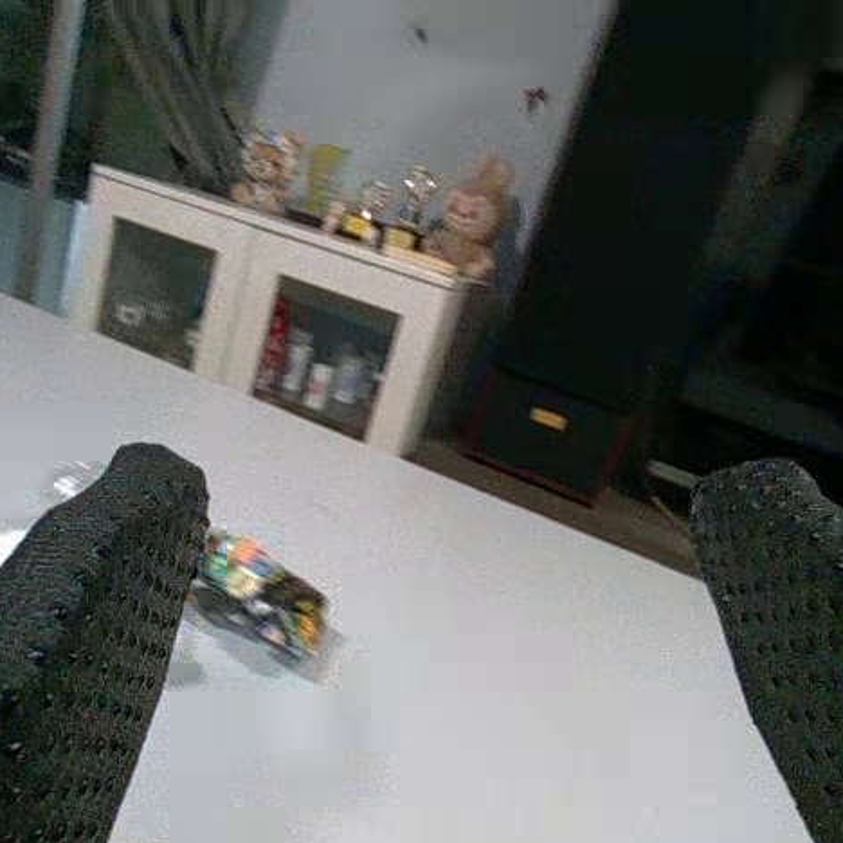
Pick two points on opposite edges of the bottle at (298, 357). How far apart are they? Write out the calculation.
Physical span: about 11.4 cm
Opposite edges: (292, 393), (303, 331)
Apparent span = sqrt((303 - 292)^2 + (393 - 331)^2) = 63 px
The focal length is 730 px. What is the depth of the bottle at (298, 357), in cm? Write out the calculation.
Distance = focal length * physical span / apparent span = 730 * 11.4 / 63 = 132.1 cm
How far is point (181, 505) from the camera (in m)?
0.080
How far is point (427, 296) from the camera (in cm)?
114.8
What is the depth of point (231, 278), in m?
1.261
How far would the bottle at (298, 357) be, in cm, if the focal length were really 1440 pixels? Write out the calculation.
Distance = focal length * physical span / apparent span = 1440 * 11.4 / 63 = 260.6 cm
